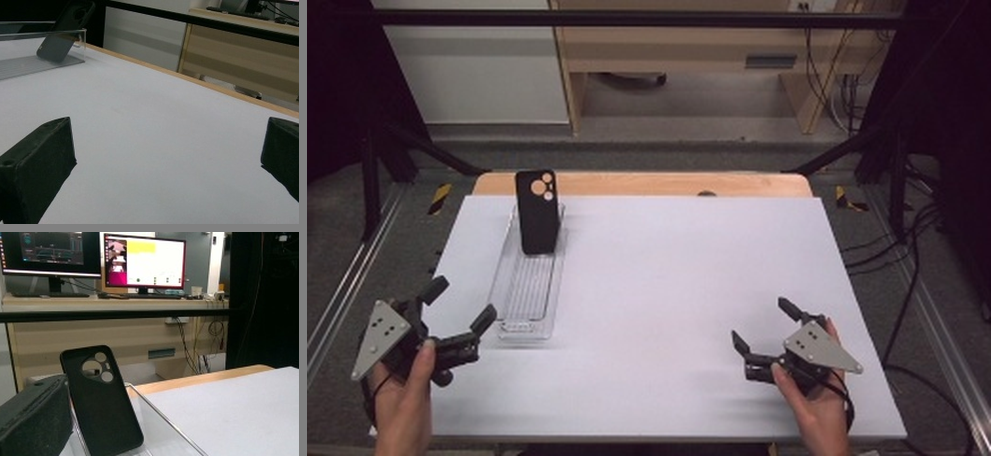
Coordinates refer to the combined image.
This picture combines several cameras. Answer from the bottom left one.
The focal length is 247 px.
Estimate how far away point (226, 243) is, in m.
3.087
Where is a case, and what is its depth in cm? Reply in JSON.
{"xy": [101, 402], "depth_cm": 34.9}
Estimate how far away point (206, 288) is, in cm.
336.4
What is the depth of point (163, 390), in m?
0.538
